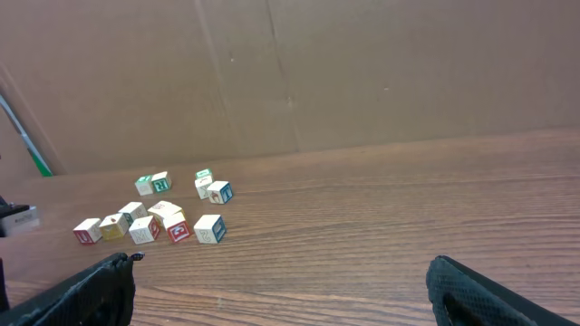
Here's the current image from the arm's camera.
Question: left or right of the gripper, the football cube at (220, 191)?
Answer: Left

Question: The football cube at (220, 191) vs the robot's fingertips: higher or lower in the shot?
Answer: Higher

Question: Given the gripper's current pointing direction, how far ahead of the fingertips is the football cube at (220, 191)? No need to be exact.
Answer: Approximately 0.37 m

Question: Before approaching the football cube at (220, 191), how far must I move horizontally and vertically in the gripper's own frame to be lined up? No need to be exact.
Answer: Left by 0.12 m; down by 0.19 m

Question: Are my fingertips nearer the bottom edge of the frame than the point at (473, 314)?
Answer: No

